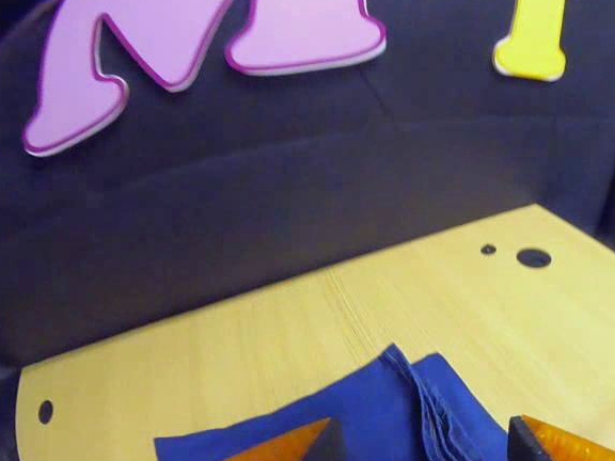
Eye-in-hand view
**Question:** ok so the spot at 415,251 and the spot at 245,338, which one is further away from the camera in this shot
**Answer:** The spot at 415,251.

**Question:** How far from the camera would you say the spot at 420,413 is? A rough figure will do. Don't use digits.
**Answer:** Two hundred forty-five millimetres.

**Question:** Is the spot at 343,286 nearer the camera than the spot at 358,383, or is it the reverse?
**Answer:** The spot at 358,383.

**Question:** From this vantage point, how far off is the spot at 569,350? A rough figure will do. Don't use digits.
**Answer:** Two hundred fifty-one millimetres.

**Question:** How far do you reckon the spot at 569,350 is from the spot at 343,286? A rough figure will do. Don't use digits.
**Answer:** Two hundred eighty-one millimetres.

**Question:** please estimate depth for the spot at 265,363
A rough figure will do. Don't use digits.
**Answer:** Three hundred forty-six millimetres.

